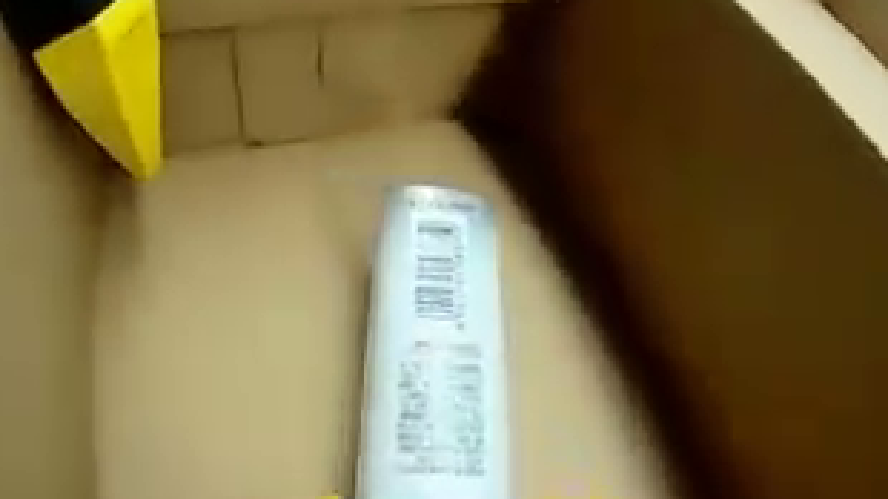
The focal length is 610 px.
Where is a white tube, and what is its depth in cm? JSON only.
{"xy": [433, 486], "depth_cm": 10.5}
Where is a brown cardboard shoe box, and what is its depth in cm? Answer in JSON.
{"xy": [849, 339], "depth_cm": 9.5}
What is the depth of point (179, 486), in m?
0.126
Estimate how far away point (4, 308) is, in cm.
9.9
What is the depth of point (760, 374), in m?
0.119
